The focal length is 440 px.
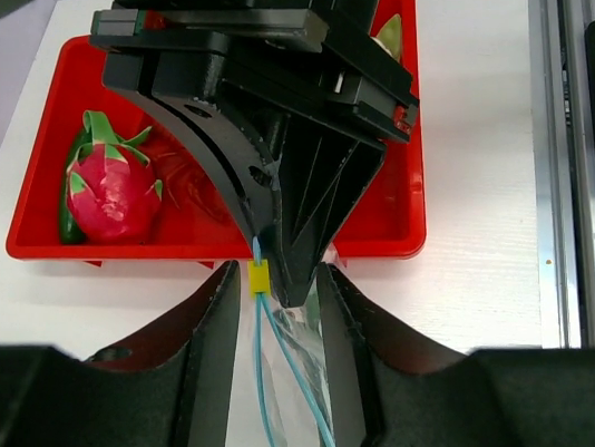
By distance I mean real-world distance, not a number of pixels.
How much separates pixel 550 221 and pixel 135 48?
0.419 meters

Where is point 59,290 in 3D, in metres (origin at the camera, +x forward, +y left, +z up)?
(0.517, 0.288, -0.081)

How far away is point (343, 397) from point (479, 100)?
0.450 meters

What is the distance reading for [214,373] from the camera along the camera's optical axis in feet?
0.316

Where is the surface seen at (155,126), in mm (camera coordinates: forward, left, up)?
(510, 169, 115)

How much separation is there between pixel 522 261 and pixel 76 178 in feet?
1.449

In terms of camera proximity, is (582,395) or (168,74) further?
(168,74)

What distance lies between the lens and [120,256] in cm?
42.2

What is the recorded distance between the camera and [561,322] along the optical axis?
0.391 metres

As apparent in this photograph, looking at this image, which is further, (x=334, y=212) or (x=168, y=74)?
(x=334, y=212)

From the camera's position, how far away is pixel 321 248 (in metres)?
0.191

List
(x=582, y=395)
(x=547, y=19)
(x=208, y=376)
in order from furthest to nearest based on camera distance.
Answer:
(x=547, y=19), (x=208, y=376), (x=582, y=395)

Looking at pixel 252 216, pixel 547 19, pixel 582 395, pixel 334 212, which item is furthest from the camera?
pixel 547 19

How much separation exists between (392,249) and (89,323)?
0.356 metres

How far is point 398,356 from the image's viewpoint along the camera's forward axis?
74 millimetres

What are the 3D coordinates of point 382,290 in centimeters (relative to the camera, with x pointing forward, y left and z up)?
(42.9, -8.4, -6.6)

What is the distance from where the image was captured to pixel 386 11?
46.4 centimetres

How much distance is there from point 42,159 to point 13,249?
11.1 centimetres

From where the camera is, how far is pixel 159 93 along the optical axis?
112 millimetres

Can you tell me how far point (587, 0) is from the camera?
1.581 feet

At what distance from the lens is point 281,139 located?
0.133 meters

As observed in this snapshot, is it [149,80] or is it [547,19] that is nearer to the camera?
[149,80]

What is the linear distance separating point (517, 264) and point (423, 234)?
0.117m
